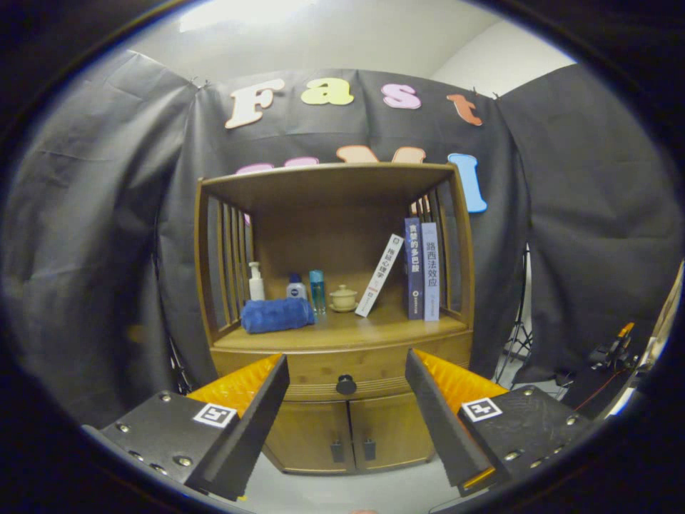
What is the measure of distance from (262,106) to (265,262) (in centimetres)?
80.4

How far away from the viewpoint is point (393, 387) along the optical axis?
39.1cm

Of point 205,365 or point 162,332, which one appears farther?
point 205,365

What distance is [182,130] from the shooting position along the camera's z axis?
670 millimetres

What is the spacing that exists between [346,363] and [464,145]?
3.653 feet

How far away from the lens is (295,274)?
705mm

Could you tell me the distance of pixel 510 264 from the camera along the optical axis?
87.1cm

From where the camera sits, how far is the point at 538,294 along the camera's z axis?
0.874 metres

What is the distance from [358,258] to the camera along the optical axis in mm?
763

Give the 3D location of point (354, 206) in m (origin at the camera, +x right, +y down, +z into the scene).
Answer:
(0.040, -0.190, 0.753)

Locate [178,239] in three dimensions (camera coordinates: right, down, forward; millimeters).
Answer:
(-581, -78, 682)

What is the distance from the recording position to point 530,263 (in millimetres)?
932

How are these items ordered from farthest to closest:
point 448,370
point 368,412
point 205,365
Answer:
point 205,365, point 368,412, point 448,370

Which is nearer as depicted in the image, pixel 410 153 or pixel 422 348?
pixel 422 348

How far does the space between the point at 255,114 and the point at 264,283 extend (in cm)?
82.5

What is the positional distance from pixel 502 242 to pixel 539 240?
0.998 ft

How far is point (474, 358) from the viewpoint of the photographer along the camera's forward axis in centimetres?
89.9

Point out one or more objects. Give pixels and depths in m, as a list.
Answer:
- pump bottle (255, 282): 0.650 m
- wooden cabinet (335, 335): 0.460 m
- lidded cup (343, 298): 0.655 m
- dark round knob (346, 385): 0.377 m
- countertop (378, 330): 0.477 m
- rolled blue towel (277, 315): 0.499 m
